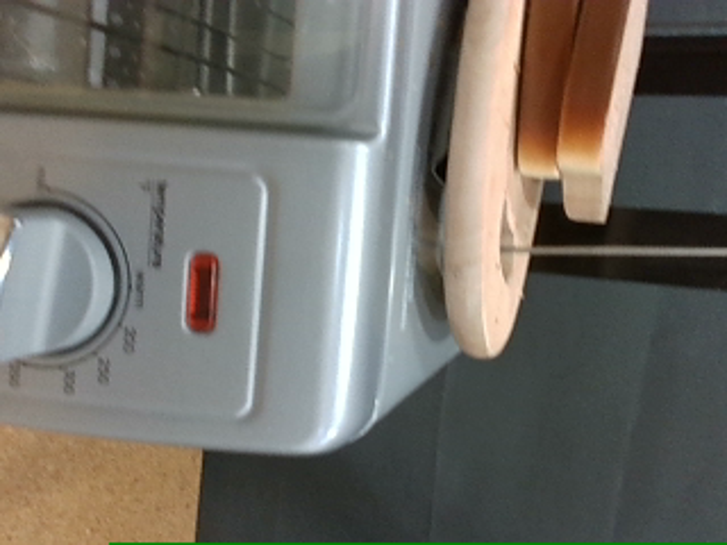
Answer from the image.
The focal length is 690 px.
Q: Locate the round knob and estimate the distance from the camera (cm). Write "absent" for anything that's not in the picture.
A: (57,284), 15.7cm
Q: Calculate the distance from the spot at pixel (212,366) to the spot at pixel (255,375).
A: 1.0cm
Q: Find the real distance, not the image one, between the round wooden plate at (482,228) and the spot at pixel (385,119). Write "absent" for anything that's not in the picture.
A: 3.7cm
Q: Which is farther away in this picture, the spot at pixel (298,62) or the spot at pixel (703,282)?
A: the spot at pixel (703,282)
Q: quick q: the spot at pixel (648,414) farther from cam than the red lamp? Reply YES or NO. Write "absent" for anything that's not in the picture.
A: YES
